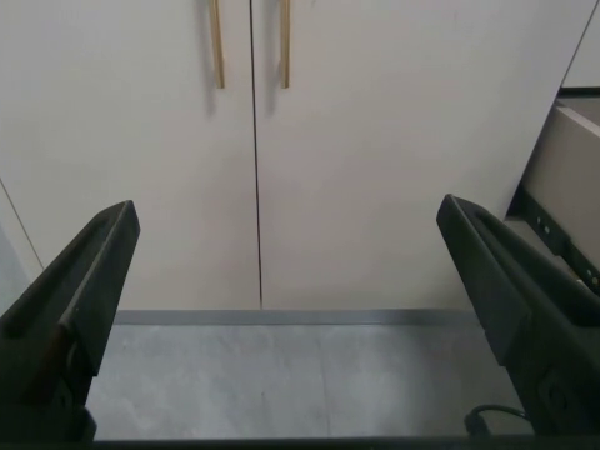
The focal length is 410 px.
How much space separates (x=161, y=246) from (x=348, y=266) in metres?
0.338

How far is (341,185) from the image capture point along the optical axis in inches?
25.16

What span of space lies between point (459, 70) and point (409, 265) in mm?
350

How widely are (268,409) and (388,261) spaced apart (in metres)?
0.362

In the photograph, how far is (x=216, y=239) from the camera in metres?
0.693

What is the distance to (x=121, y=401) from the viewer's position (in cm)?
75.5

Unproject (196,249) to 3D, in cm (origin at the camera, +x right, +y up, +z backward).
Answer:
(-18.4, -4.3, -70.4)

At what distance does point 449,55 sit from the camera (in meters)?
0.527

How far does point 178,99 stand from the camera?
1.756 ft

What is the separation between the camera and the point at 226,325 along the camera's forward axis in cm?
92.2

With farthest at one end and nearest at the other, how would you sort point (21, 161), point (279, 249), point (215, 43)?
point (279, 249) → point (21, 161) → point (215, 43)

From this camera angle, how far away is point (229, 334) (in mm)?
908

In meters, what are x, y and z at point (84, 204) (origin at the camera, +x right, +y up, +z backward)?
(-0.352, 0.034, -0.626)

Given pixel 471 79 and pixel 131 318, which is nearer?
pixel 471 79

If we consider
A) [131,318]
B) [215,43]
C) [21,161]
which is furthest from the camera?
[131,318]

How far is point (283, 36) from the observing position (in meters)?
0.478

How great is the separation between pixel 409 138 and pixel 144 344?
2.278ft

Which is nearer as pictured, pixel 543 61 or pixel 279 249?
pixel 543 61

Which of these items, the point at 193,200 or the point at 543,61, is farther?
the point at 193,200

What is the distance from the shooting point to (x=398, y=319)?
93.5cm

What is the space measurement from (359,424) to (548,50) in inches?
25.91

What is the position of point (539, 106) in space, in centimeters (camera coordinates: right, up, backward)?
(32.4, 16.1, -57.9)

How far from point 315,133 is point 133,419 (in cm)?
62.2
